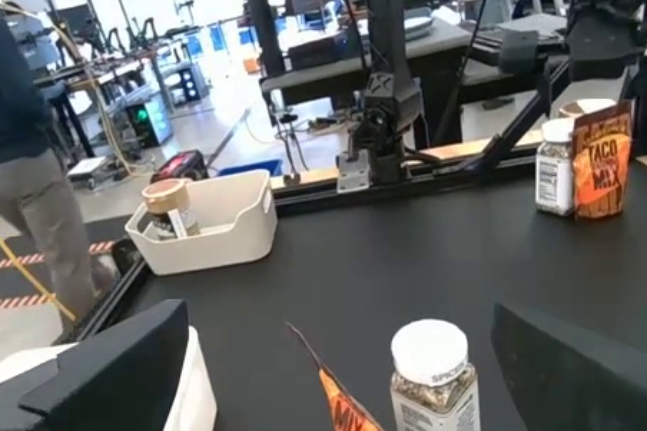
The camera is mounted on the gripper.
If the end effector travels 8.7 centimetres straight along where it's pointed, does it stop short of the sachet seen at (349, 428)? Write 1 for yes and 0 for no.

1

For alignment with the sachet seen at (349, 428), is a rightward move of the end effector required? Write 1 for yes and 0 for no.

1

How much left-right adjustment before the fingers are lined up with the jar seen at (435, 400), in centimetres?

6.9 to the right

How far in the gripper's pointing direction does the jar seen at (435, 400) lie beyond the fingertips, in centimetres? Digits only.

12.8

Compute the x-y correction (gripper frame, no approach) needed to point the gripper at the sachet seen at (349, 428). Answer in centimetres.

2.3 to the right, 16.7 down

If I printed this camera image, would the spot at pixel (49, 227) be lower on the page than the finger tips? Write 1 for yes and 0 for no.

0

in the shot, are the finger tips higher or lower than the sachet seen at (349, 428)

higher

